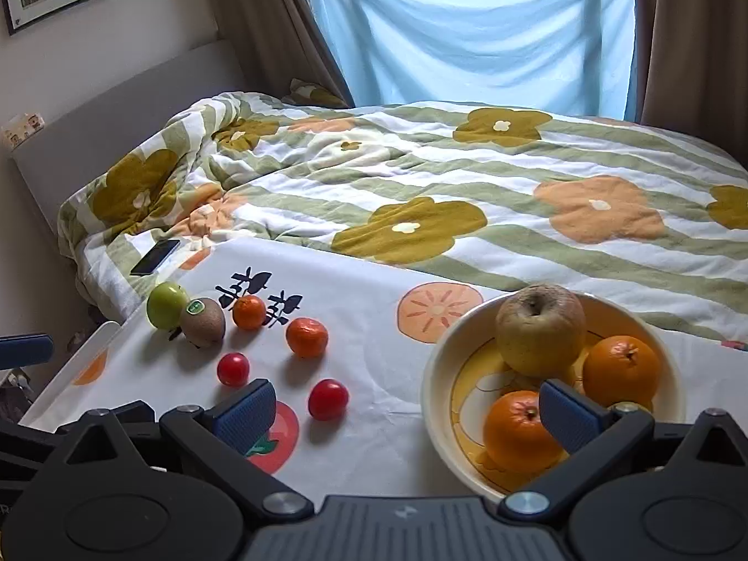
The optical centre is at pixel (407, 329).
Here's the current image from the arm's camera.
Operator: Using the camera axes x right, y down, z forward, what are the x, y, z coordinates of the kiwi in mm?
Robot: (-204, 31, 385)
